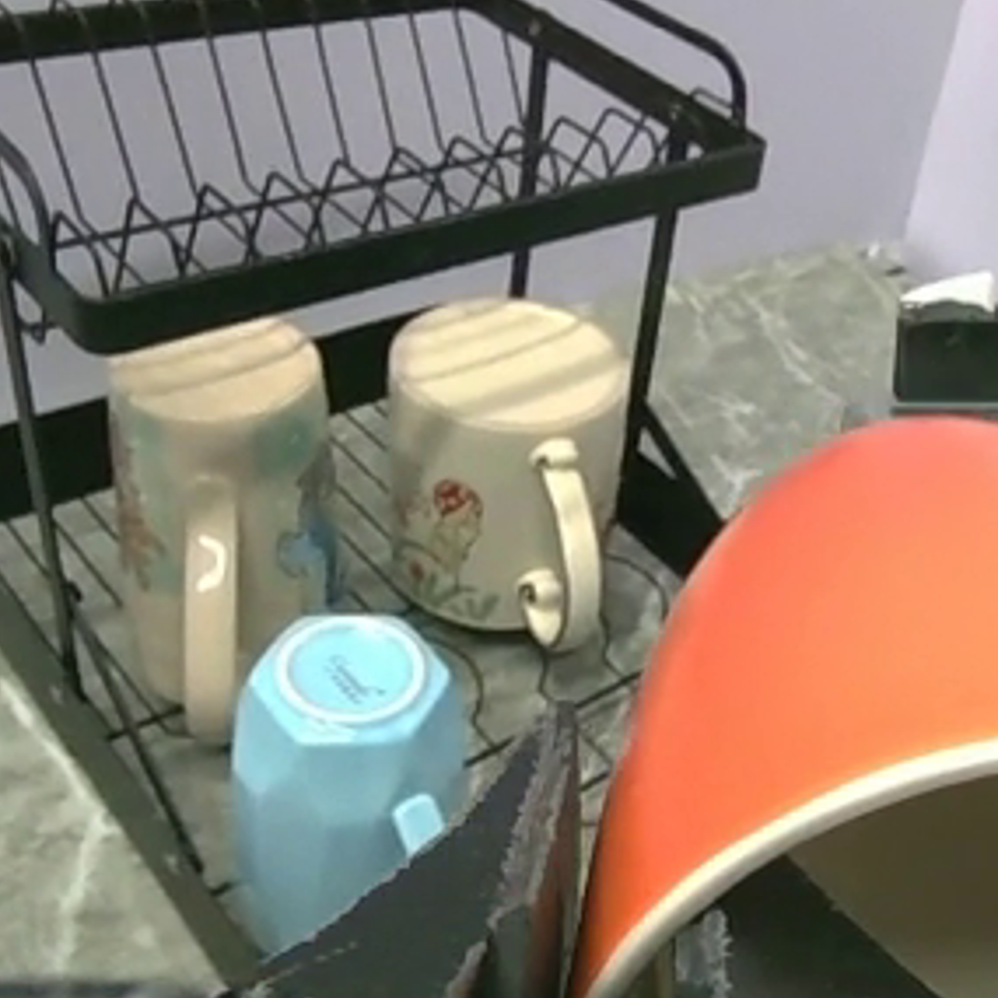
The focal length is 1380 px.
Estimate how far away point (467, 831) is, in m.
0.11
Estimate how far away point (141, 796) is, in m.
0.47
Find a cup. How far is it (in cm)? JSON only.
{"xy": [509, 393], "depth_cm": 56.2}
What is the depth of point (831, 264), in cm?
98.5
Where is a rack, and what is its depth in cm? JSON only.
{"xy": [176, 166], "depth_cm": 65.1}
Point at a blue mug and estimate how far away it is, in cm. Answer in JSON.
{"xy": [344, 719], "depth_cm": 42.5}
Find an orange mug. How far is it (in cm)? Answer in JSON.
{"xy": [968, 677], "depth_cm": 9.8}
